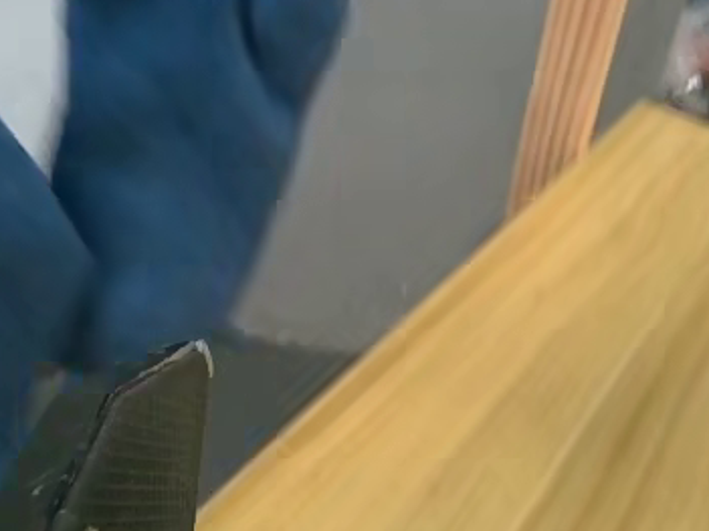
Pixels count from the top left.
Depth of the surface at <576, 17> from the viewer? The camera sees the surface at <576, 17> at a depth of 18.6 inches.
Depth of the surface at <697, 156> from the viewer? The camera sees the surface at <697, 156> at a depth of 20.5 inches.
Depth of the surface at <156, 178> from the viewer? The camera sees the surface at <156, 178> at a depth of 8.9 inches.
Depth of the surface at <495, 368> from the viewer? The camera sees the surface at <495, 368> at a depth of 14.3 inches.
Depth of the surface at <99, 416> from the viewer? The camera sees the surface at <99, 416> at a depth of 3.1 inches.
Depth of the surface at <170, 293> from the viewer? The camera sees the surface at <170, 293> at a depth of 9.0 inches.
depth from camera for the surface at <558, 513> The camera sees the surface at <558, 513> at a depth of 12.0 inches.
